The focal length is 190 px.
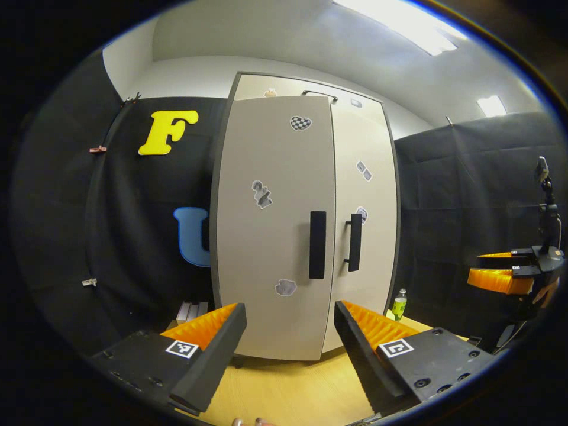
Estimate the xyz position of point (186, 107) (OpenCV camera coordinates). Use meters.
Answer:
(-0.583, -0.704, 0.846)

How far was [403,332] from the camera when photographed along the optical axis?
0.243ft

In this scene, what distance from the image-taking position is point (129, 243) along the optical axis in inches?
27.93

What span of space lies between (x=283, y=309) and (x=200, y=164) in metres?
0.860

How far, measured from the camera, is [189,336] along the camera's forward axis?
79mm

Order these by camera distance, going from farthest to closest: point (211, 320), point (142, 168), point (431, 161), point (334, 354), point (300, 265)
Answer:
point (431, 161) → point (142, 168) → point (334, 354) → point (300, 265) → point (211, 320)

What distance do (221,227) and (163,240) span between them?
62.0cm

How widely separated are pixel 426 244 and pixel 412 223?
0.183 m

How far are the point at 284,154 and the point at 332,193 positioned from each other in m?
0.149

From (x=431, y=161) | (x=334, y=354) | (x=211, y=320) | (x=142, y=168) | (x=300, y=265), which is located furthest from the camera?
(x=431, y=161)

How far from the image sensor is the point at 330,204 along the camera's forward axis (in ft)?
1.339

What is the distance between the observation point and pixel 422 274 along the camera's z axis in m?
0.928

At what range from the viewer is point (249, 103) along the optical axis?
1.427 feet

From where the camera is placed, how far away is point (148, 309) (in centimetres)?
70.8

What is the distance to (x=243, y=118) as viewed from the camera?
43.3 centimetres

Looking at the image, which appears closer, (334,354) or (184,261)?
(334,354)

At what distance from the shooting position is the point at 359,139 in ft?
1.645

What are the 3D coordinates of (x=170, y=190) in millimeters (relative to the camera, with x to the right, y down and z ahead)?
(-574, -133, 832)

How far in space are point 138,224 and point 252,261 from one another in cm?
74.3

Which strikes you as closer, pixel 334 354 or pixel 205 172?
pixel 334 354

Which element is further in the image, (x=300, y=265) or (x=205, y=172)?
(x=205, y=172)

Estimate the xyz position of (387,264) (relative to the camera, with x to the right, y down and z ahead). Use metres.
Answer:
(0.318, 0.181, 0.502)

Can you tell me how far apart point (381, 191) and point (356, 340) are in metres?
0.520
